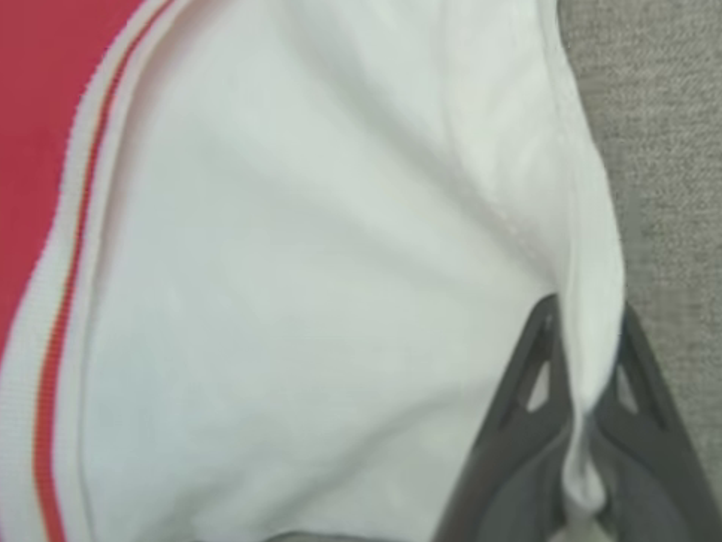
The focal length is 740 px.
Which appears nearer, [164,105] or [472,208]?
[472,208]

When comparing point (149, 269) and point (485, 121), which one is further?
point (149, 269)

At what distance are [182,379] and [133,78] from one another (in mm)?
62

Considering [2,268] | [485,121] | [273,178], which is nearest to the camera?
[485,121]

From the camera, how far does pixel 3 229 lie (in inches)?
7.04

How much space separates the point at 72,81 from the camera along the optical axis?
18.1 cm

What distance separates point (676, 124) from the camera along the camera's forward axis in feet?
0.415

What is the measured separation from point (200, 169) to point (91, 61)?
0.049 metres

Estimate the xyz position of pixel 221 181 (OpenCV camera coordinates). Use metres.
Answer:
(-0.025, -0.017, 0.147)

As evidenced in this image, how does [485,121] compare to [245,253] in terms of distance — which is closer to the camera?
[485,121]

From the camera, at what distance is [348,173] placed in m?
0.136

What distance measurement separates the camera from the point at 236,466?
139mm

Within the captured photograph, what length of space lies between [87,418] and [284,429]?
0.041 meters

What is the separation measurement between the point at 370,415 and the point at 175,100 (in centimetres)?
7.4

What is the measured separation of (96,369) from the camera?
0.153 meters

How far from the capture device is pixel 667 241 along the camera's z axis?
0.399 ft

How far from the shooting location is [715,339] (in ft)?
0.377

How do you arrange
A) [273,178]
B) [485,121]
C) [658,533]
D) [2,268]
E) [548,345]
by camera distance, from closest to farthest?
1. [658,533]
2. [548,345]
3. [485,121]
4. [273,178]
5. [2,268]

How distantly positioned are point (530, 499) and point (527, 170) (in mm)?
60

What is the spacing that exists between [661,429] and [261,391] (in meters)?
0.077

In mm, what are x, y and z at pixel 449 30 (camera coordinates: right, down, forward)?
(16, -43, 131)

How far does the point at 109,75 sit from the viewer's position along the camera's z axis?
6.64 inches

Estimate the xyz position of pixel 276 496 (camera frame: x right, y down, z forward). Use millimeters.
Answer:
(-14, 40, 138)
